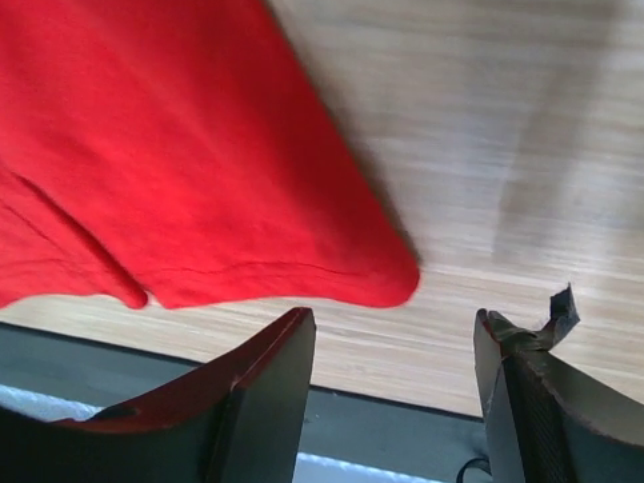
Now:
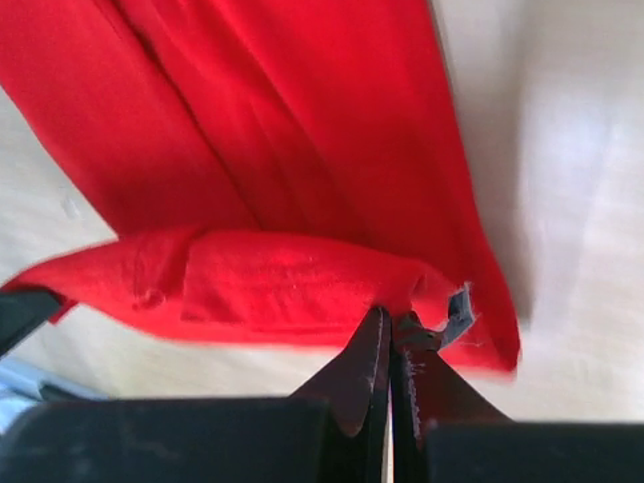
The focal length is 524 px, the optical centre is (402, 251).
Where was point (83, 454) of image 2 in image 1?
on the gripper
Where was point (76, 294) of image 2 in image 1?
out of view
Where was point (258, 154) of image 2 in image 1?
out of view
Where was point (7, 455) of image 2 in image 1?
on the gripper
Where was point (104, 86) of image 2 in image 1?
out of view
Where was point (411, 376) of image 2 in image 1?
on the gripper
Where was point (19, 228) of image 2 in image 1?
out of view
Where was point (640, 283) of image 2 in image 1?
out of view
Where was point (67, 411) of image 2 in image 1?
on the gripper
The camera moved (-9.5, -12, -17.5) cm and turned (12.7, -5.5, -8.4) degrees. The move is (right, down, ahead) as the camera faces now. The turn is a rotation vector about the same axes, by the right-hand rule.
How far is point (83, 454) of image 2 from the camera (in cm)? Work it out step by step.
Same point in image 1: it moves with the camera, so can't triangulate
Depth by eye ≈ 3.2 cm
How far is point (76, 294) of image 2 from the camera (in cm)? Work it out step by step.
Same point in image 1: out of view, so can't triangulate
Depth by eye ≈ 25.4 cm
